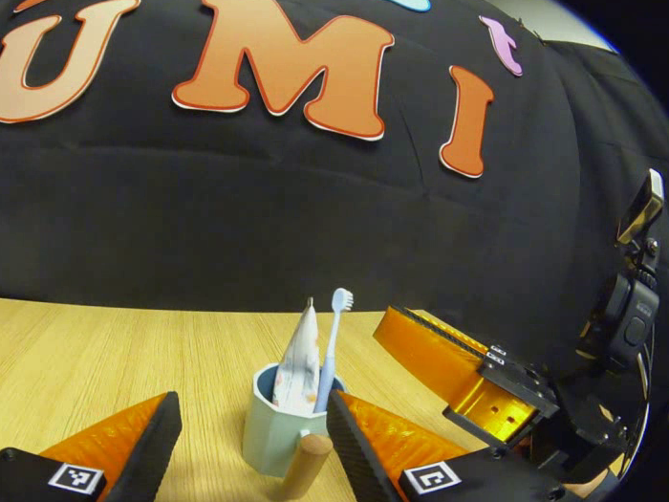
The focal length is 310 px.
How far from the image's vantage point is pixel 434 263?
730 mm

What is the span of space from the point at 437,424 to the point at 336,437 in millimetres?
330

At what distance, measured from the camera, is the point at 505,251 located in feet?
2.676

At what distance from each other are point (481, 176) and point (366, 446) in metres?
0.773

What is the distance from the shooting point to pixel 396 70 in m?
0.548

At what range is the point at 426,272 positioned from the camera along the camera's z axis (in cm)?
73.3

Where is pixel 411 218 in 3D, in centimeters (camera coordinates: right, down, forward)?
(17.3, -8.2, 66.1)

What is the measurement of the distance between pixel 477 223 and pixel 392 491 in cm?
78.3

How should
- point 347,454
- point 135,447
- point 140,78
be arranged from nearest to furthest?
1. point 135,447
2. point 347,454
3. point 140,78

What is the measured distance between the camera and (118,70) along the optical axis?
34.3cm

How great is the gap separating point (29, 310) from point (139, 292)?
24.6 cm

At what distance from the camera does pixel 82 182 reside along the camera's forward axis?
38.0 centimetres

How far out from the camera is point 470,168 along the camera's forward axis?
0.682 metres

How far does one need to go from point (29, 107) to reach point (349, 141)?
621 millimetres

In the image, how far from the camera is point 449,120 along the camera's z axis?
624mm

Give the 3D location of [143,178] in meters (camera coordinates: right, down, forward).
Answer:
(-0.308, -0.148, 0.427)

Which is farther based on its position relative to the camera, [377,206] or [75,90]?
[377,206]

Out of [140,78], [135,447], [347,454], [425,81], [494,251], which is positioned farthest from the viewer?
[494,251]

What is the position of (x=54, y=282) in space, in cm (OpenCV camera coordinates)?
(-52.7, 5.8, 40.1)

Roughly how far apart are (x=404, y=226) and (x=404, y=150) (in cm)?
18.3

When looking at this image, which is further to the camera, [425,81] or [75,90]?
[425,81]

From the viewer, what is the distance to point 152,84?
380mm

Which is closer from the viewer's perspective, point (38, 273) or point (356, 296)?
point (38, 273)
